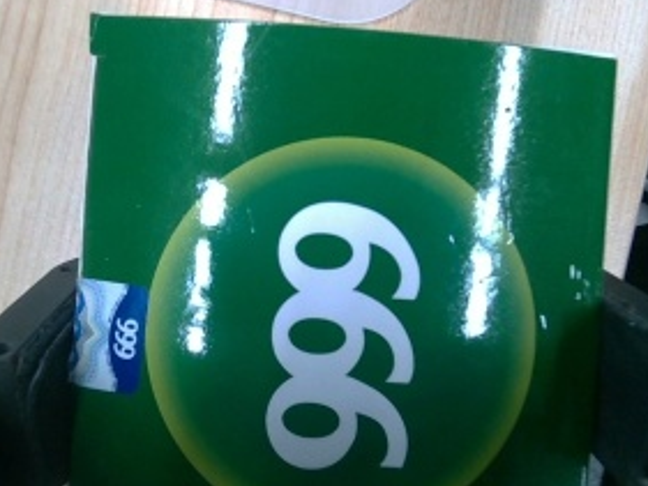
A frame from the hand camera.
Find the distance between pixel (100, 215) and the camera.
around 6.9 centimetres
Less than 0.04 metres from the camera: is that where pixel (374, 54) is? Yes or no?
no
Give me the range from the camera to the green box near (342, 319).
around 7.2 centimetres
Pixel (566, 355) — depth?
around 7.6 centimetres
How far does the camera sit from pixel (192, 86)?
around 6.9 centimetres
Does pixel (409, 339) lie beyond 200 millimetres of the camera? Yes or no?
no
